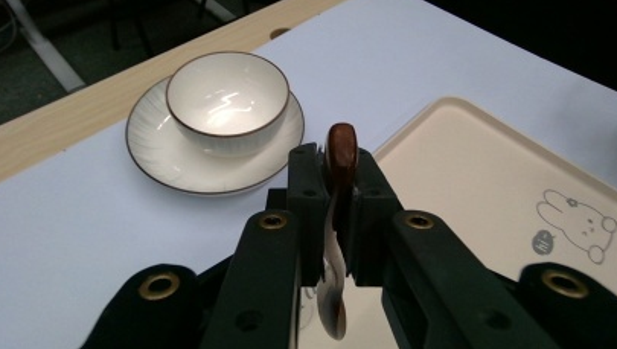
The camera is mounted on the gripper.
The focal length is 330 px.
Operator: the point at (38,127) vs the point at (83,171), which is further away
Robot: point at (38,127)
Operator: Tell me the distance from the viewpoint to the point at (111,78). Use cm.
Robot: 43.6
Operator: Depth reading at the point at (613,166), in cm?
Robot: 40.3
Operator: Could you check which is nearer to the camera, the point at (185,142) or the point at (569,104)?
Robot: point at (185,142)
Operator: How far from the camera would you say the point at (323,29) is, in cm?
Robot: 49.8
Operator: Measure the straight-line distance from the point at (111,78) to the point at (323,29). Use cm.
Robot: 30.7
